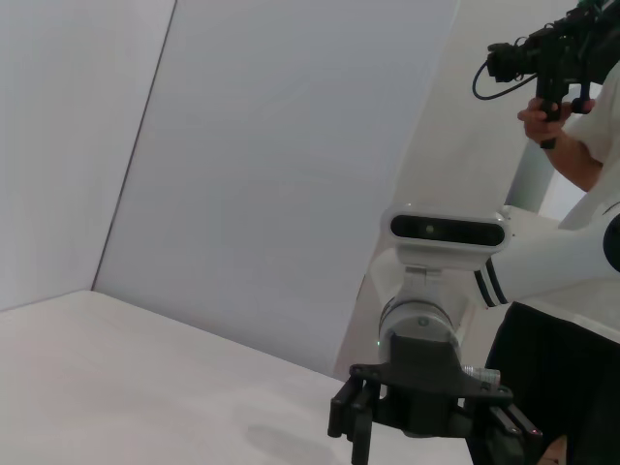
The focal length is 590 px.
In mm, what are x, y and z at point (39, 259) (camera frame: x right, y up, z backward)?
(-325, -30, -733)

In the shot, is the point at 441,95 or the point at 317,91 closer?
the point at 317,91

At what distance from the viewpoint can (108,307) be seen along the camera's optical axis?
86.3 cm

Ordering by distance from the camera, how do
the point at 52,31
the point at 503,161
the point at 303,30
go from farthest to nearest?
1. the point at 503,161
2. the point at 303,30
3. the point at 52,31

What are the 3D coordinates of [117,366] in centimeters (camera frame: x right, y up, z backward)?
(-21.6, -15.4, -69.2)

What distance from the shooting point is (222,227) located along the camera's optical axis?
2.866 ft

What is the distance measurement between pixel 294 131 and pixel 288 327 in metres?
0.293

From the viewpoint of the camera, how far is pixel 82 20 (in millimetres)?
658

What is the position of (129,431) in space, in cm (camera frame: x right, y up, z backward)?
(-16.8, -19.0, -57.3)

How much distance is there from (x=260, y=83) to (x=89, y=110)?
246 millimetres

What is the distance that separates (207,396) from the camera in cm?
68.7

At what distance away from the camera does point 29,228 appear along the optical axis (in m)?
0.686

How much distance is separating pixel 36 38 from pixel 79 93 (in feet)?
0.351

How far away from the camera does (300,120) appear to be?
85.8cm

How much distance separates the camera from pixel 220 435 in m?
0.611

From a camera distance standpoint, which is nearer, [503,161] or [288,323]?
[288,323]

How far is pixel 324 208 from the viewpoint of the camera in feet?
2.846

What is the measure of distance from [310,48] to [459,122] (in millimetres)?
800

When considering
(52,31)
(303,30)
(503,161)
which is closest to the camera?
(52,31)

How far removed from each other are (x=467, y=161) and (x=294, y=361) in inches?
34.79

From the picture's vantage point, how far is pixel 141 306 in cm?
90.6

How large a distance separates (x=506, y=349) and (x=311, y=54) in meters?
0.667

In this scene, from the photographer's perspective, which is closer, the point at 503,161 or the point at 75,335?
the point at 75,335
